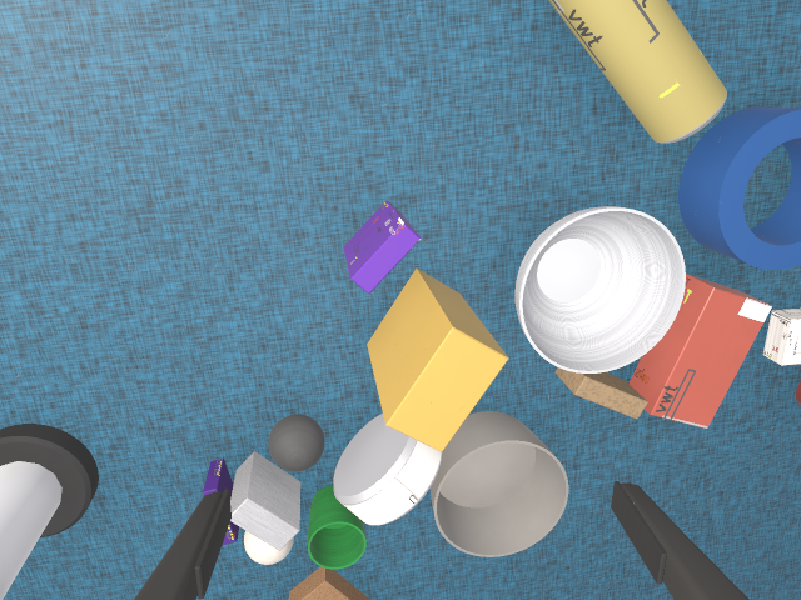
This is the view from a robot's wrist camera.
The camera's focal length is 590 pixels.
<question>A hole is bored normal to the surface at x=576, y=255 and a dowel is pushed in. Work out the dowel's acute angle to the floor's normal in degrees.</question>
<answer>About 0 degrees.</answer>
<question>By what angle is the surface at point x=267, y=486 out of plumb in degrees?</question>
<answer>About 0 degrees.</answer>
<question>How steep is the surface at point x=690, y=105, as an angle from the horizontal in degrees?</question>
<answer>About 15 degrees.</answer>
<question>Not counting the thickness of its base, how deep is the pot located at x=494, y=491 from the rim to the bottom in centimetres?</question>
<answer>About 5 cm.</answer>
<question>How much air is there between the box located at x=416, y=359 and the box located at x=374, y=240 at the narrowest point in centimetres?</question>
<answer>About 4 cm.</answer>
